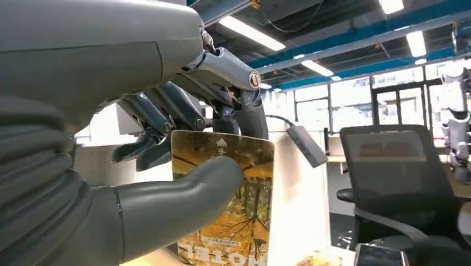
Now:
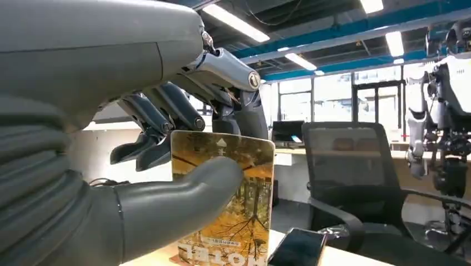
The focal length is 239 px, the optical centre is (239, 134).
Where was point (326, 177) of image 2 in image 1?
[365, 185]
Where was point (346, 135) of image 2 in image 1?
[386, 139]
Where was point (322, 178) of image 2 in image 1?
[363, 186]
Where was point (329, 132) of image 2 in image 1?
[367, 137]
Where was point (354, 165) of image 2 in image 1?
[398, 172]
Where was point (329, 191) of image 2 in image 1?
[374, 200]
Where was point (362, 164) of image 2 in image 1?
[407, 170]
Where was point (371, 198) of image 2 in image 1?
[421, 206]
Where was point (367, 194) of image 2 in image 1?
[416, 202]
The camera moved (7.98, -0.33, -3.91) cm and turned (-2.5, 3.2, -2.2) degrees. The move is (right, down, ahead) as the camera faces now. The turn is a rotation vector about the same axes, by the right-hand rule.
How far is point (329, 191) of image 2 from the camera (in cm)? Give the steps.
Match in image 1: (374, 200)
Lens distortion: small
Corrected for the turn = (374, 200) rotated by (2.5, -3.2, 2.2) degrees = (353, 192)
Shift in x = 353 - 329 = 24 px
Pixels from centre = 353 - 239 = 114 px
Depth = (focal length * move right - pixels from centre * move ahead) / shift = (239 * 7.98 - 114 * (-3.91)) / 24 = (1907.22 - (-445.74)) / 24 = 2352.96 / 24 = 98.0 cm
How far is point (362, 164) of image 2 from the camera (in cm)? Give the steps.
Match in image 1: (407, 170)
Lens distortion: small
Corrected for the turn = (407, 170) rotated by (2.5, -3.2, 2.2) degrees = (386, 164)
Shift in x = 386 - 362 = 24 px
Pixels from centre = 386 - 239 = 147 px
Depth = (focal length * move right - pixels from centre * move ahead) / shift = (239 * 7.98 - 147 * (-3.91)) / 24 = (1907.22 - (-574.77)) / 24 = 2481.99 / 24 = 103.4 cm
